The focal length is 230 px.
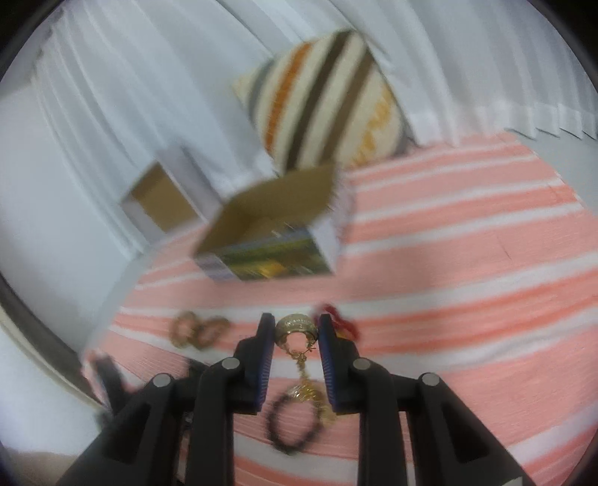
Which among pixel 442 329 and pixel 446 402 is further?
pixel 442 329

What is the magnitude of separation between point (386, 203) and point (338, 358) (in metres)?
0.368

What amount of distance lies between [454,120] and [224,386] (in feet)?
2.055

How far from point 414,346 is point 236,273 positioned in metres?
0.310

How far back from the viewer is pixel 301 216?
1.591 feet

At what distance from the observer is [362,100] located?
0.429 meters

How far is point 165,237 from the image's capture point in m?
0.991

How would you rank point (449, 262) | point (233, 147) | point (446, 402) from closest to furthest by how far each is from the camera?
point (446, 402)
point (449, 262)
point (233, 147)

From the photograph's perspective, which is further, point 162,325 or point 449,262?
point 162,325

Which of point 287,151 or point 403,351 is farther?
point 287,151

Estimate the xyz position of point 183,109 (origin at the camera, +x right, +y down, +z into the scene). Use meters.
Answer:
(-0.359, -0.477, 0.558)

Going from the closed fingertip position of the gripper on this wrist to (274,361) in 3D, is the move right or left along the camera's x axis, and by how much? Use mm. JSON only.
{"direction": "left", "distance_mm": 26}

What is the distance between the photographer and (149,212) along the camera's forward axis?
3.114 ft

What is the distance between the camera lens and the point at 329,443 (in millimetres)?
162

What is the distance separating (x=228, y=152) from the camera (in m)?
0.628

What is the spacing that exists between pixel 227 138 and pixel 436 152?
0.577 meters

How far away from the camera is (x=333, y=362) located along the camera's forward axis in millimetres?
80

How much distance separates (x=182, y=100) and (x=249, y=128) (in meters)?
0.250

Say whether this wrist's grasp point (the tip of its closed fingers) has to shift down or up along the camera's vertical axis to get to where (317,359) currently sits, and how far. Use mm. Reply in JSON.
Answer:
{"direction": "down", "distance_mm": 79}

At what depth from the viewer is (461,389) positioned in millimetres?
140

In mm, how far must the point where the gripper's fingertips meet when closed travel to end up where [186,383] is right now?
75

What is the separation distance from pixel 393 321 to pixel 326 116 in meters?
0.476

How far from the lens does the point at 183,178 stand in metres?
0.670

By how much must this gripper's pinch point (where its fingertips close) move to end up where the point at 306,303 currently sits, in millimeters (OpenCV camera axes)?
(15, 26, 184)

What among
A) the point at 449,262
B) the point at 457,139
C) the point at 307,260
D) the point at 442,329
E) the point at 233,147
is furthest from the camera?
the point at 233,147

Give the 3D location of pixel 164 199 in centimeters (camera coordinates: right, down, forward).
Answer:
(-56.4, -25.1, 85.6)

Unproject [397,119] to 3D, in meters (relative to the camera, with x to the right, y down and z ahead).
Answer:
(0.248, -0.336, 0.440)
